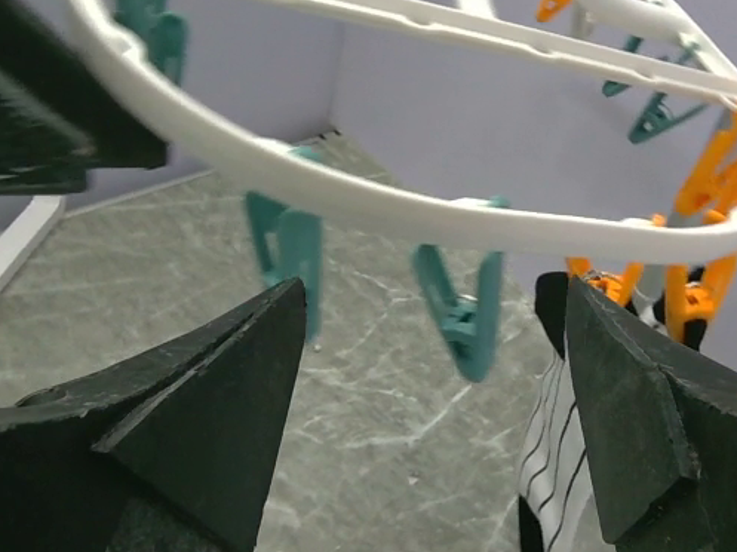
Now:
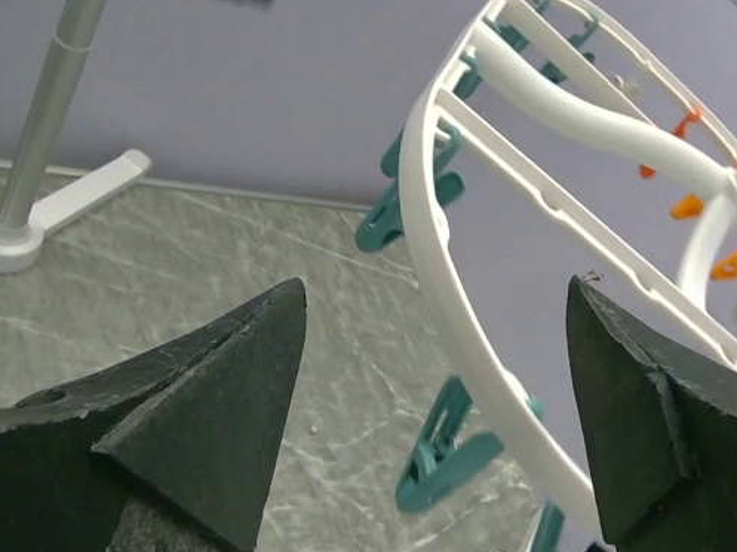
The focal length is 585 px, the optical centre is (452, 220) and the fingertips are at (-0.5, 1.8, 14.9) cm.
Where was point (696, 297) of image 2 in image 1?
[480, 10]
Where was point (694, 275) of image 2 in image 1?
out of view
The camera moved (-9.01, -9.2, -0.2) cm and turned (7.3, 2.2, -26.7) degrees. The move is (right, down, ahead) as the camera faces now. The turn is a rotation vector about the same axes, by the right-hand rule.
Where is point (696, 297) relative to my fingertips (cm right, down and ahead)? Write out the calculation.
Same point in image 1: (480, 10)
Lens distortion: small
Corrected for the turn = (480, 10) rotated by (-7.3, -2.2, 26.7) degrees = (529, 117)
Disparity in y = 117 - 297 = -180 px
Pixels from centre = 117 - 220 = -103 px
Depth = (focal length * move down - pixels from centre * move ahead) / disparity = (585 * (-9.2) - (-103) * (-0.2)) / (-180) = (-5382 - 20.6) / (-180) = -5402.6 / (-180) = 30.0 cm
Right of the camera = (x - centre x) * depth / focal length = (696 - 452) * 30.0 / 585 = 12.5 cm
Down from the camera = (y - centre y) * depth / focal length = (297 - 220) * 30.0 / 585 = 3.9 cm
From the fingertips = (right, down, depth) - fingertips = (12.5, 3.9, 30.0) - (-0.5, 1.8, 14.9) = (13.0, 2.1, 15.1) cm
Would the fingertips close on that exact spot? no
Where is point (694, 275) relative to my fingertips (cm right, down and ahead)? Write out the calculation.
Same point in image 1: out of view, so can't triangulate
Estimated depth ~ 30.3 cm
Right of the camera = (x - centre x) * depth / focal length = (694 - 452) * 30.3 / 585 = 12.5 cm
Down from the camera = (y - centre y) * depth / focal length = (275 - 220) * 30.3 / 585 = 2.8 cm
From the fingertips = (right, down, depth) - fingertips = (12.5, 2.8, 30.3) - (-0.5, 1.8, 14.9) = (13.0, 1.0, 15.4) cm
Would the fingertips close on that exact spot? no
